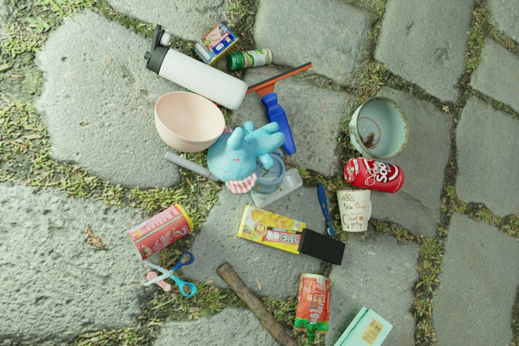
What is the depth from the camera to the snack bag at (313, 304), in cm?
106.6
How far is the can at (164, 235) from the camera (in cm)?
95.8
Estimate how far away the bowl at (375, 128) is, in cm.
118.1
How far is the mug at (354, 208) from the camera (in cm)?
115.8
